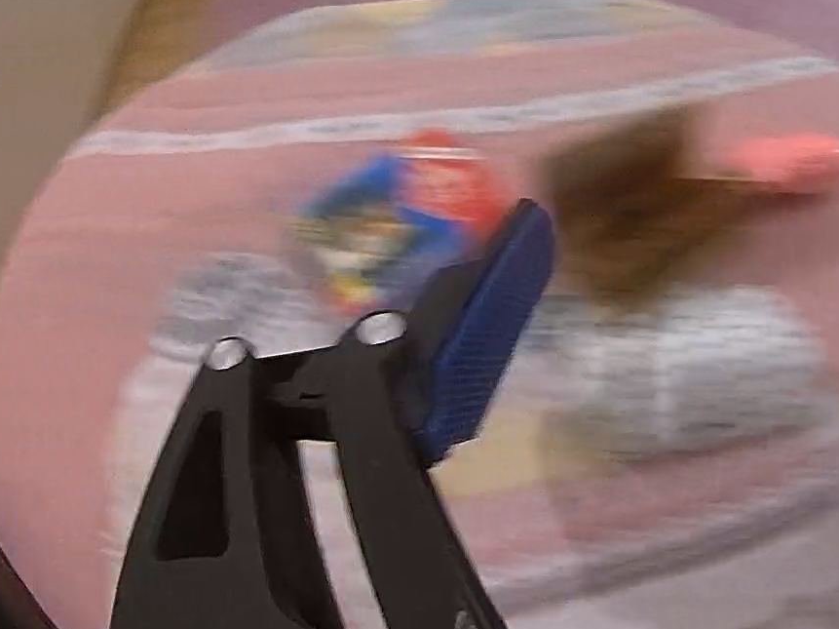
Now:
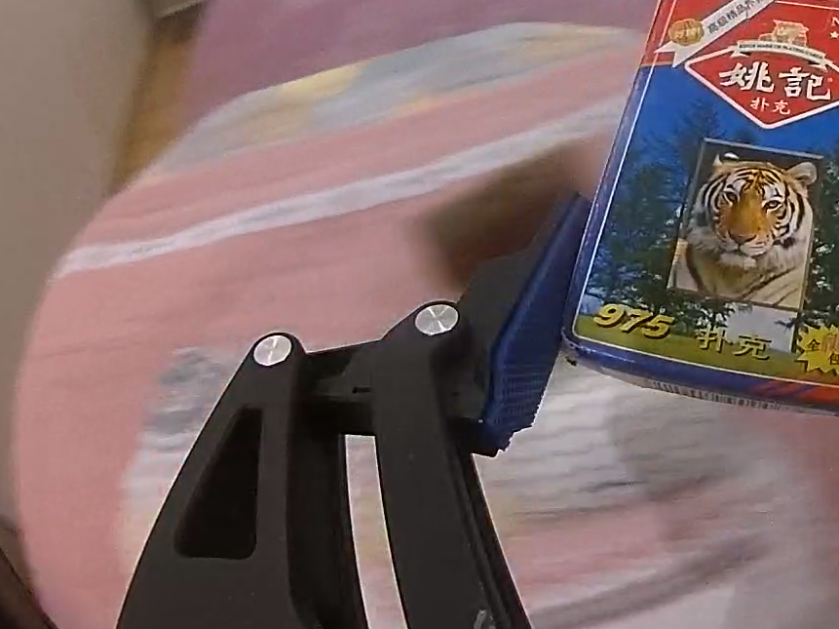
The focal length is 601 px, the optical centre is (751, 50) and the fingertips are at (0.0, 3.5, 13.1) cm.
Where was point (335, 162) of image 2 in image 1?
[414, 87]
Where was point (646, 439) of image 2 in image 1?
[718, 391]
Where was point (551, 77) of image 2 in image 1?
[639, 43]
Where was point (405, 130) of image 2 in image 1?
[491, 68]
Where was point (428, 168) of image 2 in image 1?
[520, 107]
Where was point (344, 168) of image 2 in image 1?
[424, 94]
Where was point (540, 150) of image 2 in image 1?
[644, 108]
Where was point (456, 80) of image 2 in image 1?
[542, 30]
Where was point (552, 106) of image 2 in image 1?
[644, 69]
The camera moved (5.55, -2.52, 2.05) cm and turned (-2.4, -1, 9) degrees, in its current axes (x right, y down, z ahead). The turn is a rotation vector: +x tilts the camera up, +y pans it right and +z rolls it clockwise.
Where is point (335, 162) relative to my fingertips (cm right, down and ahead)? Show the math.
Match in image 1: (414, 87)
Lens distortion: too large to triangulate
Estimated depth ≈ 26.3 cm
Right of the camera ≈ -22.4 cm
Down from the camera ≈ 6.0 cm
Offset = (right, down, depth) − fingertips = (-22.4, 6.0, 26.3) − (0.0, 3.5, 13.1) = (-22.4, 2.5, 13.2) cm
Between the fingers? no
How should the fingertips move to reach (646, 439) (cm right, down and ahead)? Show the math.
Match in image 1: (718, 391)
Lens distortion: too large to triangulate
Estimated depth ≈ 18.9 cm
Right of the camera ≈ -3.9 cm
Down from the camera ≈ 14.6 cm
Offset = (right, down, depth) − fingertips = (-3.9, 14.6, 18.9) − (0.0, 3.5, 13.1) = (-3.9, 11.1, 5.8) cm
Between the fingers? no
